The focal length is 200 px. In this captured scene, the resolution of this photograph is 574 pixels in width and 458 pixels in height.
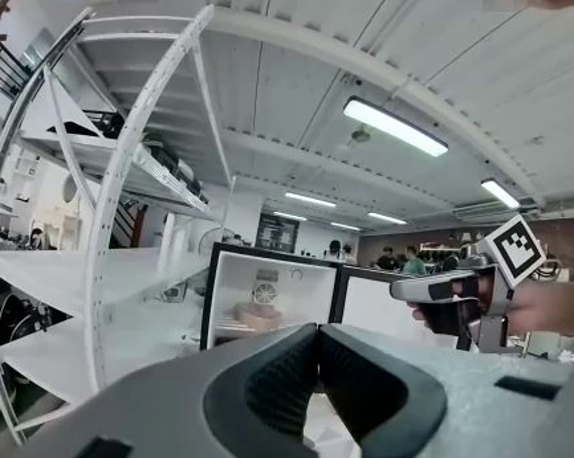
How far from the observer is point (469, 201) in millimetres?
3152

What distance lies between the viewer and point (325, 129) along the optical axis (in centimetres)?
245.9

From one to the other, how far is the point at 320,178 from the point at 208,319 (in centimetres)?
379.2

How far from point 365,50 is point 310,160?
6.597 ft

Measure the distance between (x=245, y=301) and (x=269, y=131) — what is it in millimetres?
2680

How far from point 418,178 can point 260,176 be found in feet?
11.107

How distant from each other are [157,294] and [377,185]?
3687 millimetres

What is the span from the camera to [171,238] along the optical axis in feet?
7.318

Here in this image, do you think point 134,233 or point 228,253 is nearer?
point 228,253

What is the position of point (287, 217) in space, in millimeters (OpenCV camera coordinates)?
(-3, -276, 4882)

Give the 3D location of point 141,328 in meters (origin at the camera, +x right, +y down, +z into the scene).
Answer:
(-0.785, 0.523, 0.896)

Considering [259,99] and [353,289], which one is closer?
[353,289]

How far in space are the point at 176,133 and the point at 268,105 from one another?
1440mm

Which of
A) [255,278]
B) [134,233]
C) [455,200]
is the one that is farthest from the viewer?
[134,233]

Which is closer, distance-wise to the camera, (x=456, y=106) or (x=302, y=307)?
(x=302, y=307)

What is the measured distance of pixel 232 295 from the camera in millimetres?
757

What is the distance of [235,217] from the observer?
5.071m

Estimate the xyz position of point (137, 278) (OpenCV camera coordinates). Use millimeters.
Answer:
(-610, 198, 717)

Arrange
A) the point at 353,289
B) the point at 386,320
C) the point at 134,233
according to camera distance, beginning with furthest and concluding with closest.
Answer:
the point at 134,233
the point at 353,289
the point at 386,320

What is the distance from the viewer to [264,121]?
8.413 ft

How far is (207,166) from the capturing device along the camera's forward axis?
1688 mm

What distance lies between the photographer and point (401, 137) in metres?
1.647

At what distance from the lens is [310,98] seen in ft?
6.414
